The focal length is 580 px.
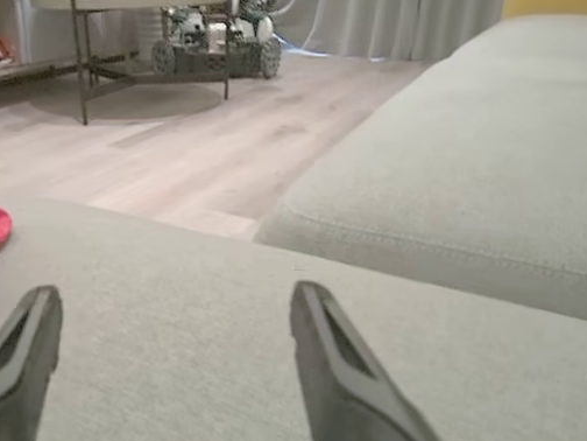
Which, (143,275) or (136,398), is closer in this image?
(136,398)

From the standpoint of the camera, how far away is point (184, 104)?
2282mm

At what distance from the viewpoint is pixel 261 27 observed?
2783 mm

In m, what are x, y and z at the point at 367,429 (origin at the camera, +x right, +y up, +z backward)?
(0.010, -0.029, -0.084)

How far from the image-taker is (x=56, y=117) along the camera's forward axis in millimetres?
2067

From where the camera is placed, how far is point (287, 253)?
42.7cm

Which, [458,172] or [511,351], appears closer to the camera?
[511,351]

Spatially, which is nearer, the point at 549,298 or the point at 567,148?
the point at 549,298

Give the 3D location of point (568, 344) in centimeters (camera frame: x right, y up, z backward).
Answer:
(14.0, -6.5, -33.5)

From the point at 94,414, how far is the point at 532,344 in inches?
8.86

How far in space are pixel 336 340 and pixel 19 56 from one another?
2431 millimetres

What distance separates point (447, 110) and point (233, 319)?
2.056ft

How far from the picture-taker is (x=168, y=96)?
2.40 meters

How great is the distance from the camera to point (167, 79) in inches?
96.51

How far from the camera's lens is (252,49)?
270.3 centimetres

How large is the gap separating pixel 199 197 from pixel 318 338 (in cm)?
132.7

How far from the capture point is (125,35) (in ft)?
9.80

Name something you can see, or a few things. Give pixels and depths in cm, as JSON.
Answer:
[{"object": "sofa", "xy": [585, 137], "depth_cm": 73.9}]
